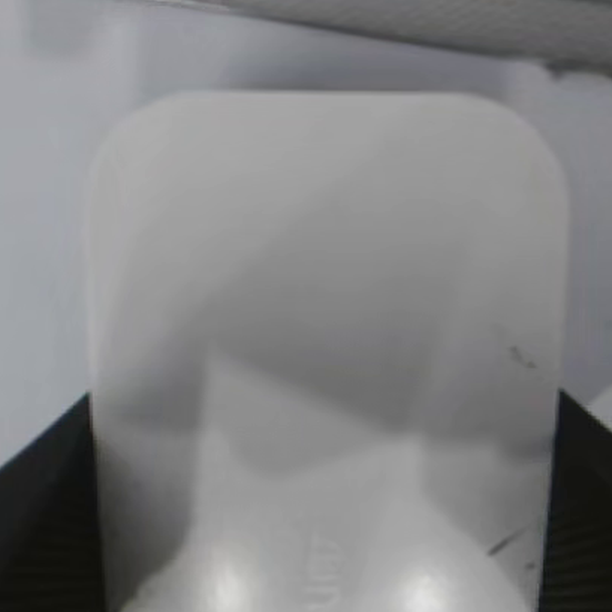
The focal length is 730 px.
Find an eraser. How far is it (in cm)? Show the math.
Pixel: (325, 371)
Endpoints: (92, 373), (558, 373)
Span in the image = 558 - 92 = 466 px
Real span ≈ 6.0 cm
Distance from the camera = focal length * real span / span in the image = 730 * 6.0 / 466 = 9.4 cm
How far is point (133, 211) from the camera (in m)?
0.091
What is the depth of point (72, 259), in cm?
12.5
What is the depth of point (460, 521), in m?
0.098
